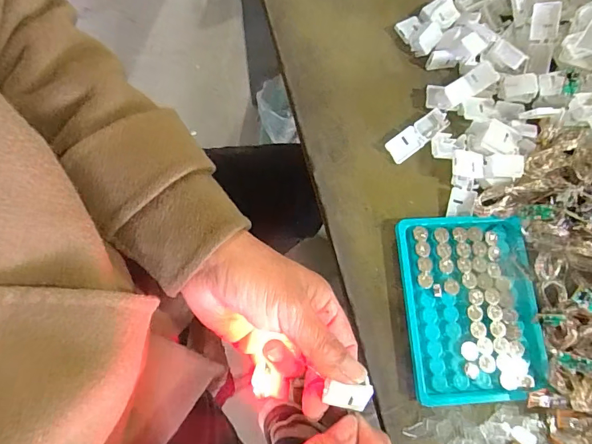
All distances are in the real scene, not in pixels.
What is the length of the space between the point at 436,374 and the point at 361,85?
0.762 feet

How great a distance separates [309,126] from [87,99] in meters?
0.161

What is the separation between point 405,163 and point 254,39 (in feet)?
1.884

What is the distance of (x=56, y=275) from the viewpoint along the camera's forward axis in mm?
192

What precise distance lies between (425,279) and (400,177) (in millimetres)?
84

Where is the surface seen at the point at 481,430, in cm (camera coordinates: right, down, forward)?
(12.8, 14.4, 28.6)

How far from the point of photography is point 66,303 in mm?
187

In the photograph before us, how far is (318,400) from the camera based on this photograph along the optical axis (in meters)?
0.246

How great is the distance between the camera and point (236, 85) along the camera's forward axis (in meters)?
1.106

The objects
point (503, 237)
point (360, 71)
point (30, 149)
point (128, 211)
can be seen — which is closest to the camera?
point (30, 149)

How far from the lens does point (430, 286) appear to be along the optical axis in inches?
11.67

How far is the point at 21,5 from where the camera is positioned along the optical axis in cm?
24.4

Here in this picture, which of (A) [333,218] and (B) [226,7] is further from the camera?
(B) [226,7]

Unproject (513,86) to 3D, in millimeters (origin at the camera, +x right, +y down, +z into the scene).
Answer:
(174, -108, 330)

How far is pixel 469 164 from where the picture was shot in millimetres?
315

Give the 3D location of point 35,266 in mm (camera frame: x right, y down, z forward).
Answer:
(-117, 20, 185)

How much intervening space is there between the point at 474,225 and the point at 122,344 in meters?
0.251

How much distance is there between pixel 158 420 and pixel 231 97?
93.3 cm

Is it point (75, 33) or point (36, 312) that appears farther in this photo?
point (75, 33)

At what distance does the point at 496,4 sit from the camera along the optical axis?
35.5 cm

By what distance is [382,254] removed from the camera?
1.032 feet

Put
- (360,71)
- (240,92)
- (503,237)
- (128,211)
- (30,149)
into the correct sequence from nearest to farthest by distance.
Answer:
(30,149) → (128,211) → (503,237) → (360,71) → (240,92)

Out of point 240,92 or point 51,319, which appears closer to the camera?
point 51,319
